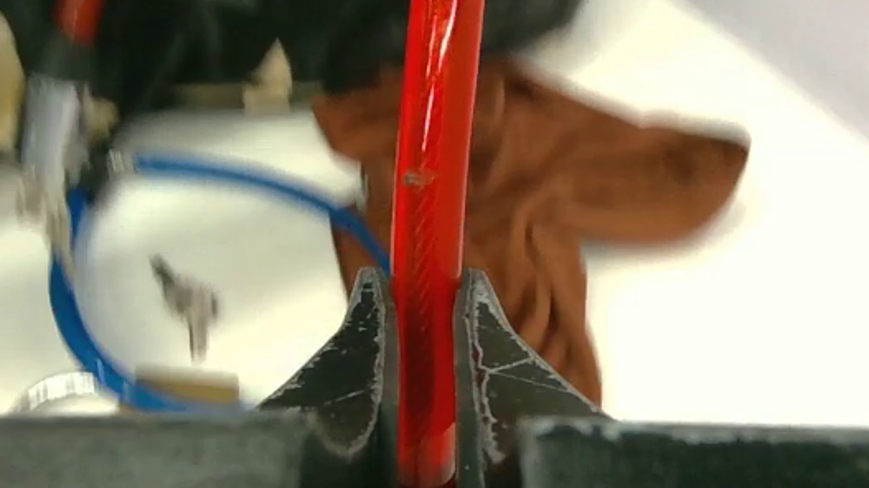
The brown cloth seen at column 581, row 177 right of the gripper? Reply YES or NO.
YES

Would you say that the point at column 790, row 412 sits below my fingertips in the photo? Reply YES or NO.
YES.

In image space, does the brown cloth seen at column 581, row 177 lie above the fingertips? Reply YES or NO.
YES.

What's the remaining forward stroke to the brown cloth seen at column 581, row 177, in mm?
About 229 mm.

